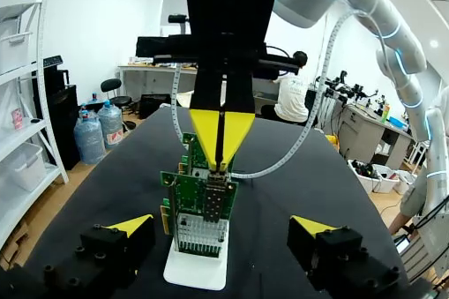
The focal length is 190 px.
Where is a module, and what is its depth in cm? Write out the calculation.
Position in the image: (196, 210)
Endpoints: (168, 188), (233, 204)
Apparent span = √((233 - 168)² + (204 - 188)²) = 67 px
True span ≈ 5.8 cm
Distance from the camera = focal length · true span / apparent span = 190 · 5.8 / 67 = 16.4 cm
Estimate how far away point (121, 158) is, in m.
0.39
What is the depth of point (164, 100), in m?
2.53
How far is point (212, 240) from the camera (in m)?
0.18
